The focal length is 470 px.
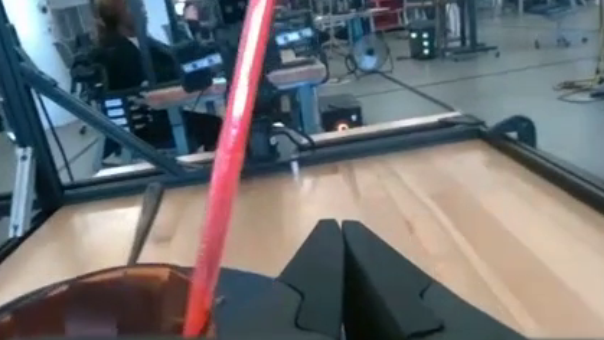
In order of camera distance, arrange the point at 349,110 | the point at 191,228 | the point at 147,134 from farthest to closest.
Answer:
the point at 349,110 → the point at 147,134 → the point at 191,228

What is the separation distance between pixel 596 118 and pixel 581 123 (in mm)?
129

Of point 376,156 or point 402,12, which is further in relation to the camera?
point 402,12

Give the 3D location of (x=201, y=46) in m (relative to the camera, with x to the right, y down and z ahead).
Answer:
(-0.130, -0.158, 0.596)

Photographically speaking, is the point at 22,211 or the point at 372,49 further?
the point at 372,49

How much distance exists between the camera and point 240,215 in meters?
0.646

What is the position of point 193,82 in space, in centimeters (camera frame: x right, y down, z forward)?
(-13.9, -11.2, 59.7)

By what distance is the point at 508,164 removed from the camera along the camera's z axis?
0.668 metres

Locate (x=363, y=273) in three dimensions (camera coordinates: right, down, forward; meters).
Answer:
(0.010, 0.017, 0.078)

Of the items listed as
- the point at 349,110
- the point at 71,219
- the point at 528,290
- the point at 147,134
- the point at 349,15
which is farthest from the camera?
the point at 349,15

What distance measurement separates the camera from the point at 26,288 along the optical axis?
1.763 feet

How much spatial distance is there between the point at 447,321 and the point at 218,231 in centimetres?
10.7

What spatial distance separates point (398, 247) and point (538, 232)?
0.474 feet

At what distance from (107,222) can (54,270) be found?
0.132 metres

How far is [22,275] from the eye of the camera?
0.571 meters

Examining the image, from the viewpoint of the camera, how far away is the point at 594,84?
11.197 ft

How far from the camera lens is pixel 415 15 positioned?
472.3 centimetres

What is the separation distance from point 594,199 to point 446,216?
16.1 cm

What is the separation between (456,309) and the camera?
0.065 meters

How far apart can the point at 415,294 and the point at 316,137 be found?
0.817 m

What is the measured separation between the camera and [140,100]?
6.967ft

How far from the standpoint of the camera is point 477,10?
473.0cm

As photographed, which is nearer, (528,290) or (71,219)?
(528,290)
